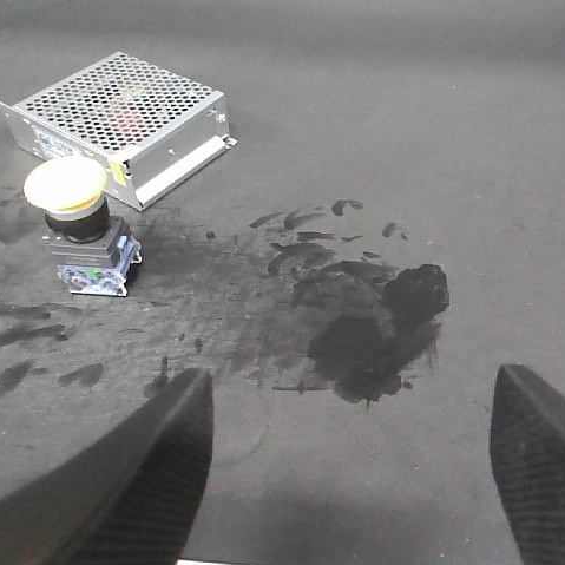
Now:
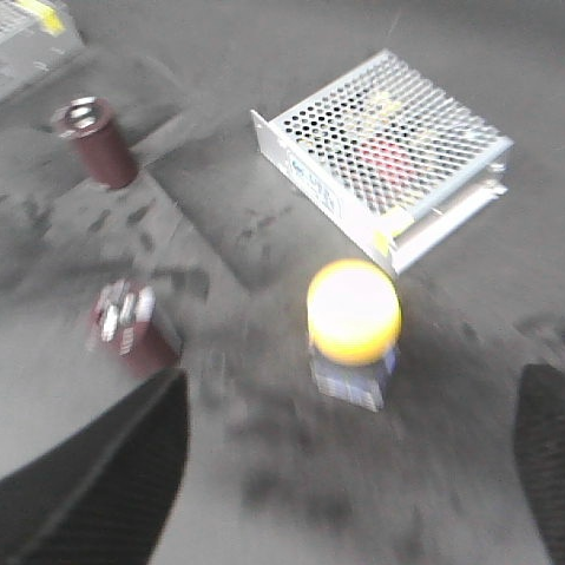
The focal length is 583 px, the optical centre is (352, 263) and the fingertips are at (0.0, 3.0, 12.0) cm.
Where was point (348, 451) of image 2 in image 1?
[99, 329]
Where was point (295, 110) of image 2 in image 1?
[37, 95]
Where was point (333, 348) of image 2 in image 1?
[55, 209]
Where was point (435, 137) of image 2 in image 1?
[162, 98]
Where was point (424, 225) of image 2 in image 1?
[161, 163]
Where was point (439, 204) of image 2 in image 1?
[167, 141]
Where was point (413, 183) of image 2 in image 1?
[143, 128]
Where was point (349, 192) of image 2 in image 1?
[86, 141]
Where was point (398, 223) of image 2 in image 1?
[128, 153]
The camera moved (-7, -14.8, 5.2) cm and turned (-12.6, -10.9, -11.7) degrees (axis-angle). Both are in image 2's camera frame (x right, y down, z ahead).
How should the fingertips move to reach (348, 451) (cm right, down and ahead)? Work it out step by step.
Match in image 1: (99, 329)
Lens distortion: small
Without the rotation = (99, 329) rotated by (12.6, 10.9, 11.7) degrees = (226, 162)
Parallax in y = 162 - 451 = -289 px
Pixels from centre = 162 - 263 = -101 px
Depth = (focal length · move down - pixels from centre · move ahead) / parallax = (583 · (-14.8) - (-101) · 5.2) / (-289) = (-8628.4 - (-525.2)) / (-289) = -8103.2 / (-289) = 28.0 cm
Right of the camera = (x - centre x) · depth / focal length = (348 - 352) · 28.0 / 583 = -0.2 cm
Down from the camera = (y - centre y) · depth / focal length = (451 - 263) · 28.0 / 583 = 9.0 cm
From the fingertips = (right, down, depth) - fingertips = (-0.2, 9.0, 28.0) - (0.0, 3.0, 12.0) = (-0.2, 6.0, 16.0) cm
If I closed now, would that point be between the fingertips? no
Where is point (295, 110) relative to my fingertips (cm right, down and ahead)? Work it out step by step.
Match in image 1: (37, 95)
Lens distortion: small
Without the rotation = (37, 95) rotated by (12.6, 10.9, 11.7) degrees = (198, -89)
Parallax in y = -89 - 110 = -199 px
Pixels from centre = -89 - 263 = -352 px
Depth = (focal length · move down - pixels from centre · move ahead) / parallax = (583 · (-14.8) - (-352) · 5.2) / (-199) = (-8628.4 - (-1830.4)) / (-199) = -6798 / (-199) = 34.2 cm
Right of the camera = (x - centre x) · depth / focal length = (295 - 352) · 34.2 / 583 = -3.3 cm
Down from the camera = (y - centre y) · depth / focal length = (110 - 263) · 34.2 / 583 = -9.0 cm
From the fingertips = (right, down, depth) - fingertips = (-3.3, -9.0, 34.2) - (0.0, 3.0, 12.0) = (-3.3, -12.0, 22.2) cm
If I closed now, would that point be between the fingertips? no
